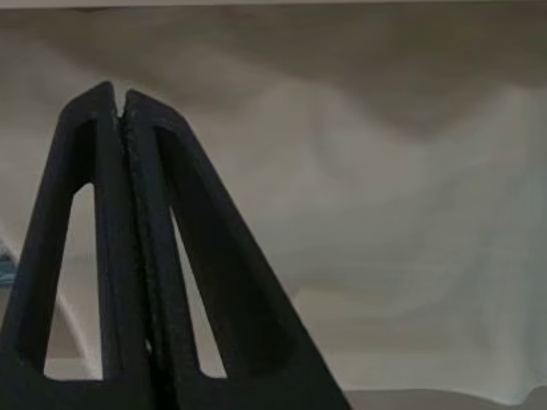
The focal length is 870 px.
**Question:** For this image, determine the depth of the point at x=119, y=57. In cm, please.
**Answer:** ~79.3 cm

**Question:** Looking at this photo, what's the depth of the point at x=525, y=149? In cm, please.
**Answer:** ~82.0 cm

**Question:** Find the depth of the point at x=546, y=349. In cm, please.
**Answer:** ~89.3 cm

